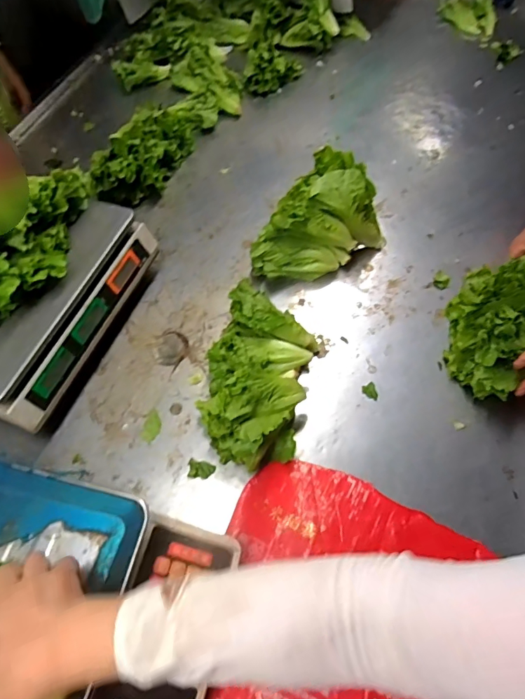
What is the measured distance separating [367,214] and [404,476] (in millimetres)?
397

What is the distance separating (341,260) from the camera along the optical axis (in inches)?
28.60

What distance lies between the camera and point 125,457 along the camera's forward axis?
1.941ft

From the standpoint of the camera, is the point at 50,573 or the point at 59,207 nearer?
the point at 50,573

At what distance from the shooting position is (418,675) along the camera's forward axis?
0.229 metres

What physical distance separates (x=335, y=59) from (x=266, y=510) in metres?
1.036

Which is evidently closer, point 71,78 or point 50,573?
point 50,573

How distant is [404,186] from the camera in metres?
0.841

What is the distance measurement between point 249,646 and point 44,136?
40.55 inches

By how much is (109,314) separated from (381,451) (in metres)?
0.422

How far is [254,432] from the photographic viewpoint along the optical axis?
1.714ft

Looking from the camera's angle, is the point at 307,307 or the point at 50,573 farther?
the point at 307,307

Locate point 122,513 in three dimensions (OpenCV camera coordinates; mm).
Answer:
(-142, 166, 451)

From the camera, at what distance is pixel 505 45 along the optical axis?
102.0 centimetres

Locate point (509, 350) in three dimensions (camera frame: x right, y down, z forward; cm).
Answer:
(30.4, 0.1, 55.4)

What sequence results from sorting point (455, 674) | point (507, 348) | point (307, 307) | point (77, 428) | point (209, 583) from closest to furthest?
1. point (455, 674)
2. point (209, 583)
3. point (507, 348)
4. point (77, 428)
5. point (307, 307)

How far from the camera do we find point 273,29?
1.084 metres

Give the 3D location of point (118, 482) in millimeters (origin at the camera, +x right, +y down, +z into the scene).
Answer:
(-186, 172, 577)

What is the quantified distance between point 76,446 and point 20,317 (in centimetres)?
18.2

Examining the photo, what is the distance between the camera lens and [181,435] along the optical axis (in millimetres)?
604

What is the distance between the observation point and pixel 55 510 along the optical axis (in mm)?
460

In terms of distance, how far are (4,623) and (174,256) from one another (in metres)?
0.571

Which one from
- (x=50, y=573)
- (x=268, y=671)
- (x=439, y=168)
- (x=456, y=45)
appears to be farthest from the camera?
(x=456, y=45)
